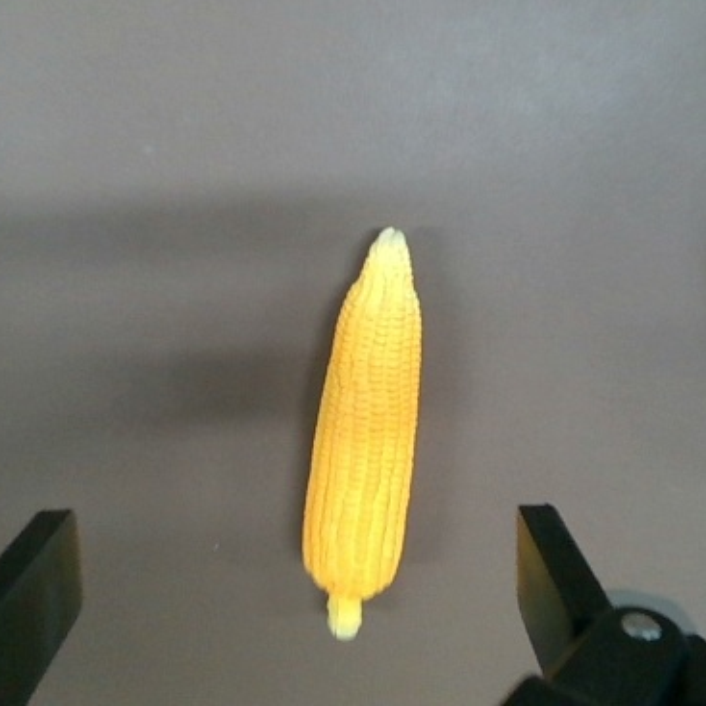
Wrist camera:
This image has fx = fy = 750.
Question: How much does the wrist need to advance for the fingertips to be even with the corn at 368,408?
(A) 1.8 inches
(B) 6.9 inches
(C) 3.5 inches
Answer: (B) 6.9 inches

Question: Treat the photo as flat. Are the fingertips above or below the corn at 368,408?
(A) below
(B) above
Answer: (A) below

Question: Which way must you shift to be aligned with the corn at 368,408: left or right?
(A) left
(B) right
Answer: (B) right

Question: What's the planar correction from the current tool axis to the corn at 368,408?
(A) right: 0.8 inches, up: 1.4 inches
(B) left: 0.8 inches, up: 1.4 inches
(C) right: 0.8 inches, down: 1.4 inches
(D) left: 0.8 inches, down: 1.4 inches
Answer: (C) right: 0.8 inches, down: 1.4 inches

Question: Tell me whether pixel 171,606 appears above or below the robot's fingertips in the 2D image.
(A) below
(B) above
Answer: (A) below

